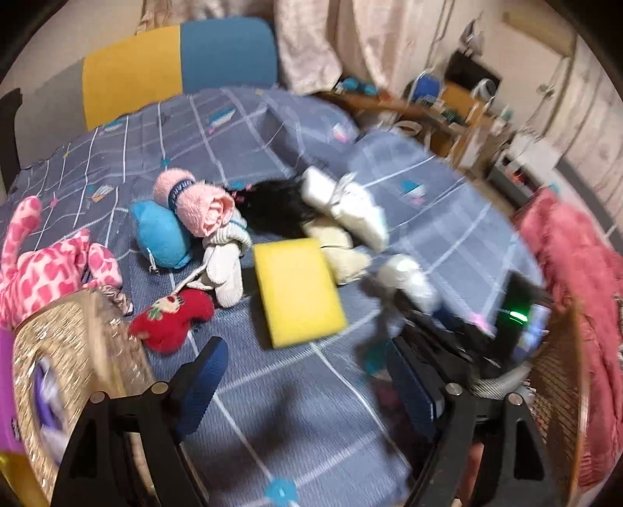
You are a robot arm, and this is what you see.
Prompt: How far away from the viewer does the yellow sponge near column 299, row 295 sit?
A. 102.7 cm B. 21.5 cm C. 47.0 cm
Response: B

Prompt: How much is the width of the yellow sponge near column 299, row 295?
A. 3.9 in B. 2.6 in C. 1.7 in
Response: B

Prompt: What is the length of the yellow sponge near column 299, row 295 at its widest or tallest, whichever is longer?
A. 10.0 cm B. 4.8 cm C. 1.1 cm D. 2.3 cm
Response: A

